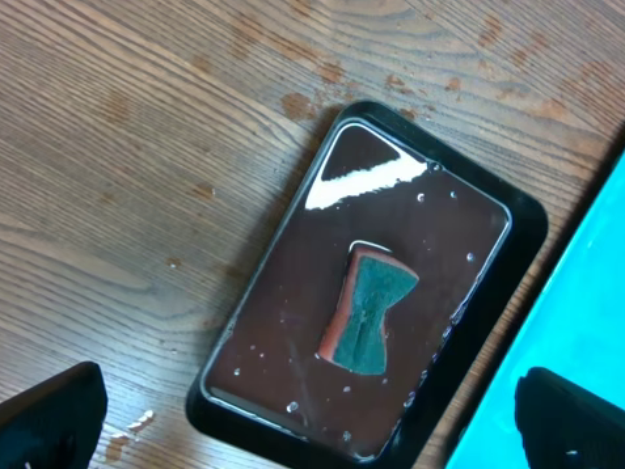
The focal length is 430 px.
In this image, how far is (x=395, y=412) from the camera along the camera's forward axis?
0.37m

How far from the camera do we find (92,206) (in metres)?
0.32

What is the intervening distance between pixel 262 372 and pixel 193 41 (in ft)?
0.86

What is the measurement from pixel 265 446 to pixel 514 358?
230 mm

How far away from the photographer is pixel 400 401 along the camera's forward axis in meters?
0.37

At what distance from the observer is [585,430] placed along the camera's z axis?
0.07 meters

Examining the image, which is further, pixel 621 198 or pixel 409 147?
pixel 621 198

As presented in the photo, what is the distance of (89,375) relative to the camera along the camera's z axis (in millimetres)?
89

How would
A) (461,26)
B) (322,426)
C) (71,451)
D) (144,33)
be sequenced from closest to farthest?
(71,451), (144,33), (461,26), (322,426)

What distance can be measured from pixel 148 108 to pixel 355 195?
0.554ft

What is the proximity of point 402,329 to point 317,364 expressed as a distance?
0.08 meters

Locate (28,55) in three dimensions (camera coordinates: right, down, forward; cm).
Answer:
(-20.0, -12.6, 29.6)

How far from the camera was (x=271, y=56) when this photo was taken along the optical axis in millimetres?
319

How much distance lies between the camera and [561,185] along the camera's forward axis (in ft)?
1.20

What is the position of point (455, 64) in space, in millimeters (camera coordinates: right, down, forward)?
(114, -136, 340)

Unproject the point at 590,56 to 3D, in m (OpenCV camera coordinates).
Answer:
(0.233, -0.149, 0.354)

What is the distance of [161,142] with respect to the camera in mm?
316

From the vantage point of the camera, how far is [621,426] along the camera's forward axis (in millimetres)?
67

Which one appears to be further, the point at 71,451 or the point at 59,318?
the point at 59,318

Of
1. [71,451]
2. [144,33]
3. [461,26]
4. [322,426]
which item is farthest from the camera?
[322,426]

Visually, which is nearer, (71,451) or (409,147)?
(71,451)

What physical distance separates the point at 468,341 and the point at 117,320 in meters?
0.28

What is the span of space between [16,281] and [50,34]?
0.18 metres
